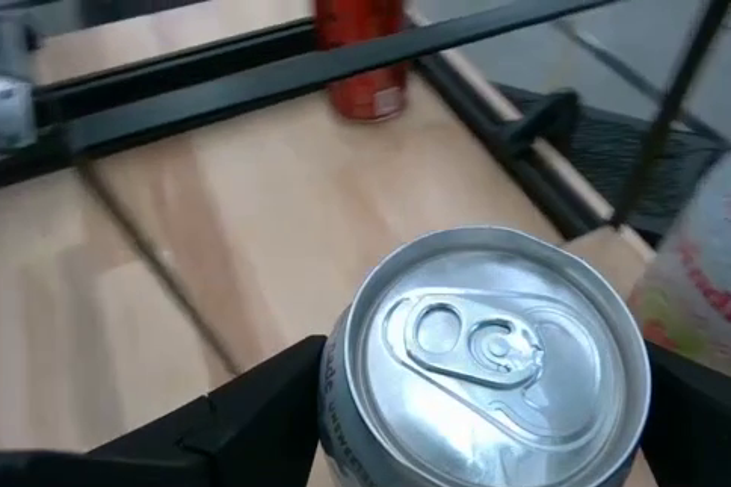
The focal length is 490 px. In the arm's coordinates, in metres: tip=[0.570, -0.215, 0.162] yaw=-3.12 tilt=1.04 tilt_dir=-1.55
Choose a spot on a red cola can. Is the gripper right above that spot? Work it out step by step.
Red cola can: at (367, 97)
Going straight down, the gripper lands at: (478, 358)
Gap right in the picture ≈ -0.057 m
Gap up in the picture ≈ 0.267 m
Picture right, in the arm's axes = (cos(yaw), sin(yaw)) = (cos(-3.12), sin(-3.12)) = (-1.000, -0.022)
Picture up, in the arm's axes = (-sin(yaw), cos(yaw)) = (0.022, -1.000)
Move = gap right × picture right + gap up × picture up = -0.057 × (-1.000, -0.022) + 0.267 × (0.022, -1.000) = (0.063, -0.266) m
Goal = tip + move = (0.570, -0.215) + (0.063, -0.266) = (0.633, -0.481) m
Distance to move = √(0.063² + (-0.266)²) = 0.273 m
Lined up (within 0.02 m)? 0.273 ≥ 0.02, so no
